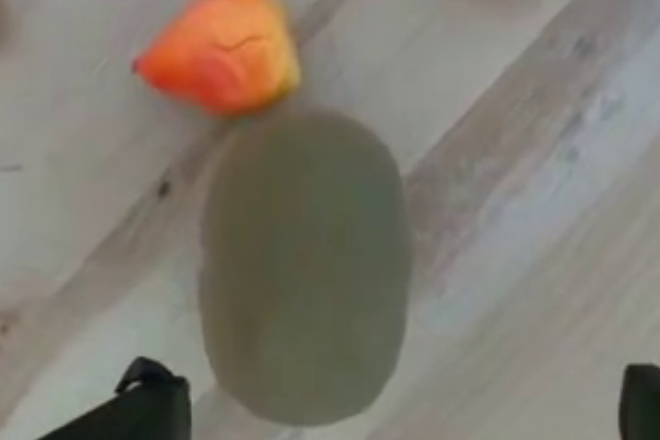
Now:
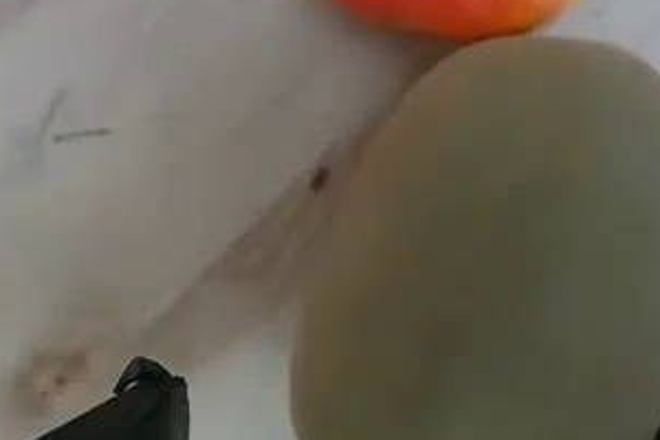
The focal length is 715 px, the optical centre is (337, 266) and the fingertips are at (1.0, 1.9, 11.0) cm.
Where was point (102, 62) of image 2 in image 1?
[13, 124]
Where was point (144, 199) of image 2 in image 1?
[47, 209]
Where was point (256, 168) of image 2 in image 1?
[119, 186]
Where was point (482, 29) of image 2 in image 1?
[236, 108]
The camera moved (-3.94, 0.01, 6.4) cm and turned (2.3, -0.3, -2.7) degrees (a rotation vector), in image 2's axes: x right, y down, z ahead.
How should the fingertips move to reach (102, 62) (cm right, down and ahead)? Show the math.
Match in image 1: (13, 124)
Lens distortion: small
With the camera's turn undone = (13, 124) rotated by (-2.3, 0.3, 2.7) degrees = (26, 139)
Shift in y = 139 - 62 = 77 px
Pixels from centre = 139 - 266 = -127 px
Depth = (focal length * move down - pixels from centre * move ahead) / shift = (715 * 0.01 - (-127) * 6.4) / 77 = (7.15 - (-812.8)) / 77 = 819.95 / 77 = 10.6 cm
Right of the camera = (x - centre x) * depth / focal length = (102 - 337) * 10.6 / 715 = -3.5 cm
Down from the camera = (y - centre y) * depth / focal length = (62 - 266) * 10.6 / 715 = -3.0 cm
From the fingertips = (right, down, depth) - fingertips = (-3.5, -3.0, 10.6) - (1.0, 1.9, 11.0) = (-4.5, -4.9, -0.4) cm
Between the fingers? no
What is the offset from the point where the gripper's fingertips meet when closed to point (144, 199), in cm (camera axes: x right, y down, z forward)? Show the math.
Match in image 1: (47, 209)
Lens distortion: small
With the camera's turn undone = (47, 209) rotated by (-2.3, 0.3, 2.7) degrees = (54, 224)
Shift in x = 54 - 144 = -90 px
Pixels from centre = 54 - 337 = -283 px
Depth = (focal length * move right - pixels from centre * move ahead) / shift = (715 * (-3.94) - (-283) * 6.4) / (-90) = (-2817.1 - (-1811.2)) / (-90) = -1005.9 / (-90) = 11.2 cm
Right of the camera = (x - centre x) * depth / focal length = (144 - 337) * 11.2 / 715 = -3.0 cm
Down from the camera = (y - centre y) * depth / focal length = (199 - 266) * 11.2 / 715 = -1.0 cm
From the fingertips = (right, down, depth) - fingertips = (-3.0, -1.0, 11.2) - (1.0, 1.9, 11.0) = (-4.0, -2.9, 0.2) cm
Between the fingers? no
